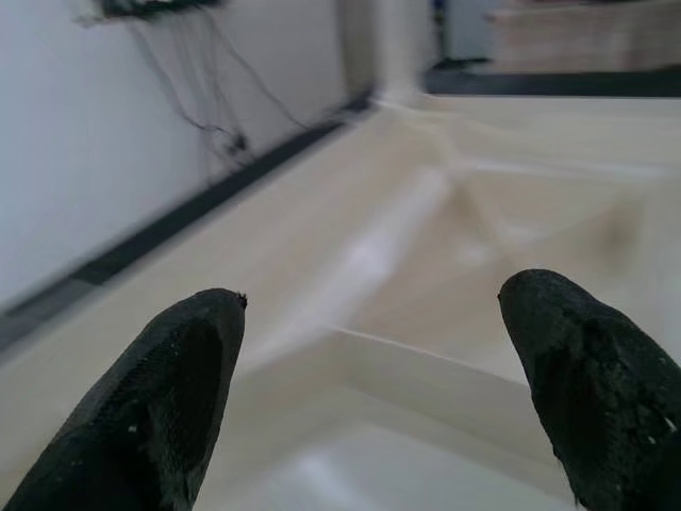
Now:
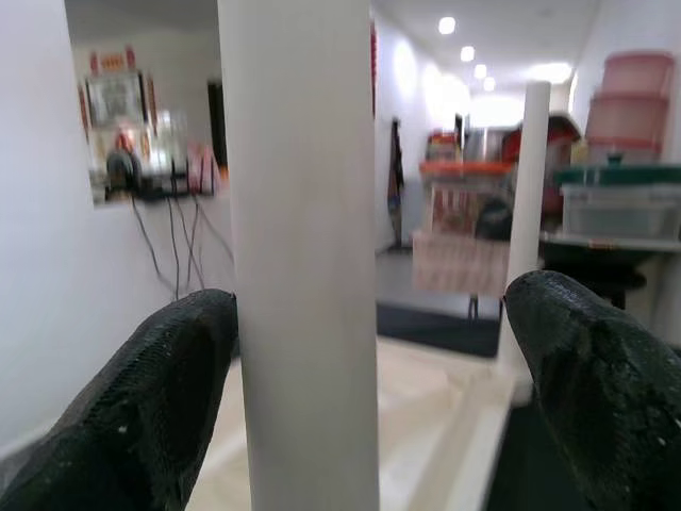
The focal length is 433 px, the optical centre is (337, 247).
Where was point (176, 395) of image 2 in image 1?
on the gripper
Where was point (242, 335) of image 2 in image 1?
on the gripper
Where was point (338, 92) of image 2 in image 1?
out of view
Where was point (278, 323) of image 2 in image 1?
out of view
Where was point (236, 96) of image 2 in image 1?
moved
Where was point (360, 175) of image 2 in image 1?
moved
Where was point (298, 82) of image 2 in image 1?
out of view
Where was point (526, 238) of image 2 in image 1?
out of view
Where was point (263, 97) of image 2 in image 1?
out of view
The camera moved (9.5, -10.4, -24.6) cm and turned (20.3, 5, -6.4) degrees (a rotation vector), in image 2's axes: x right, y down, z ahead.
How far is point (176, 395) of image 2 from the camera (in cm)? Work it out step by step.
In image 1: it moves with the camera, so can't triangulate
Estimated depth ≈ 6.9 cm
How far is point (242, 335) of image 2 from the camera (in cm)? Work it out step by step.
In image 1: it moves with the camera, so can't triangulate
Estimated depth ≈ 9.0 cm
